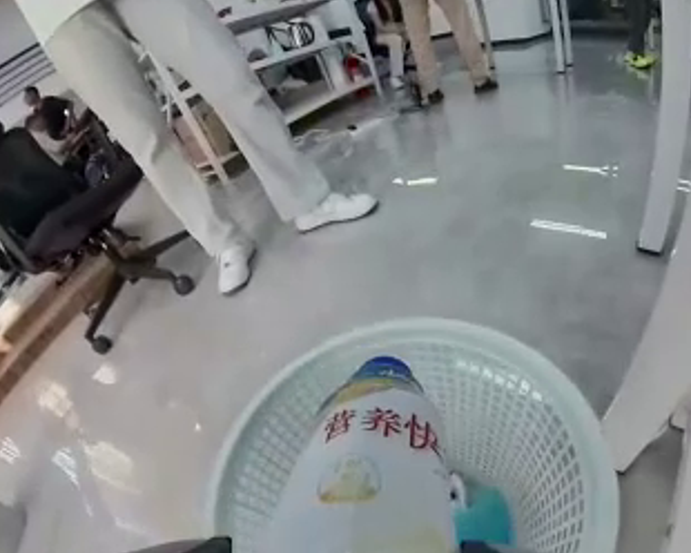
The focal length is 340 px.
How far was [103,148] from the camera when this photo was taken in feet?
8.682

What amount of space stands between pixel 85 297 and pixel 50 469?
1.187 meters

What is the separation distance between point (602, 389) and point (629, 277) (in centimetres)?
29.7

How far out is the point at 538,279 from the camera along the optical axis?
0.647 metres

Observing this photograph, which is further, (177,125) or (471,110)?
(177,125)

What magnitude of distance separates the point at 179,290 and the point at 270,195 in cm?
45.4

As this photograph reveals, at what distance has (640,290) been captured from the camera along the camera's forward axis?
540 mm

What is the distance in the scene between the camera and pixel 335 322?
73.4 centimetres

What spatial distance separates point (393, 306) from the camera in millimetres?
713

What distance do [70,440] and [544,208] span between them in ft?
4.905

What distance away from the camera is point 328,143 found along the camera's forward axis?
7.035ft

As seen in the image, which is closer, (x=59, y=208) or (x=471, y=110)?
(x=59, y=208)

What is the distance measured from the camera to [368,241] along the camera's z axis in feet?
3.186

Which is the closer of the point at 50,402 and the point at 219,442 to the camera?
the point at 219,442

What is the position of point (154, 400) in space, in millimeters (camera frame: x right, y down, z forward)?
(-484, 286, 736)

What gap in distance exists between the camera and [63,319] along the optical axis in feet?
5.033

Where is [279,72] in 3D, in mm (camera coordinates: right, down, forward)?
(-658, -2143, 3441)

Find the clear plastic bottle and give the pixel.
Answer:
[344,551]
